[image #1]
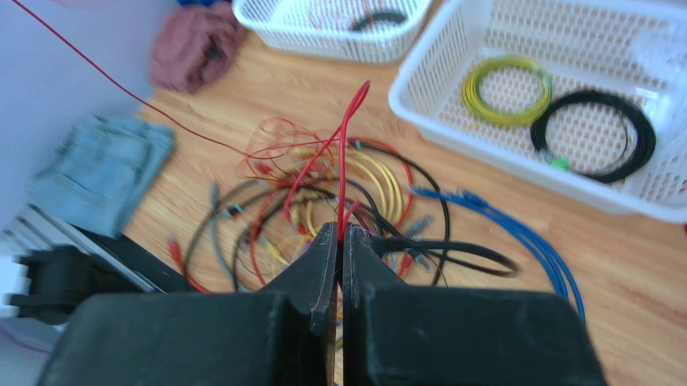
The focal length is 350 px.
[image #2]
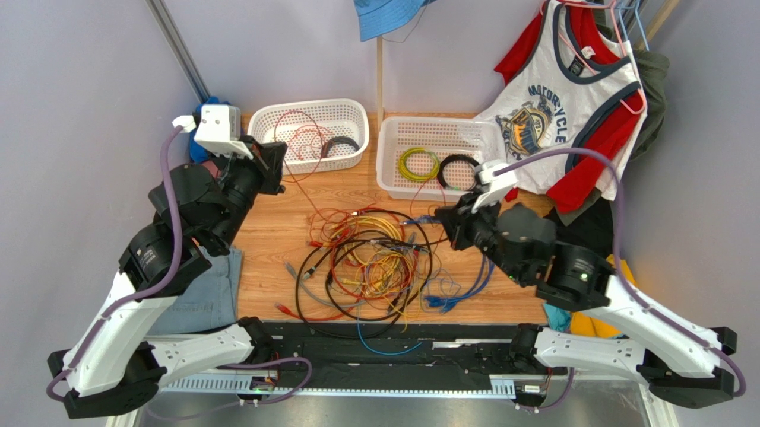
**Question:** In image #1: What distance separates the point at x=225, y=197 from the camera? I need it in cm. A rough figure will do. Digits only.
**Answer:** 56

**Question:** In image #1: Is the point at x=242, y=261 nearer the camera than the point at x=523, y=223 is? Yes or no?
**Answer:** no

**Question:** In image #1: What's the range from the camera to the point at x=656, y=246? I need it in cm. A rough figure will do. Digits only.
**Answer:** 40

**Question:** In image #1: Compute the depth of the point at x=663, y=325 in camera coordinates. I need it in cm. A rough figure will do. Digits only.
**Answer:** 37

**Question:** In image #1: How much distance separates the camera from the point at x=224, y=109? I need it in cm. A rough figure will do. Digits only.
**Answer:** 65

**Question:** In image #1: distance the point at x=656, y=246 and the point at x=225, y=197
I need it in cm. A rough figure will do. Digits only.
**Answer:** 58

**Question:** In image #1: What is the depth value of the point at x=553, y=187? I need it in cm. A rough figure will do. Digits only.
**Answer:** 44

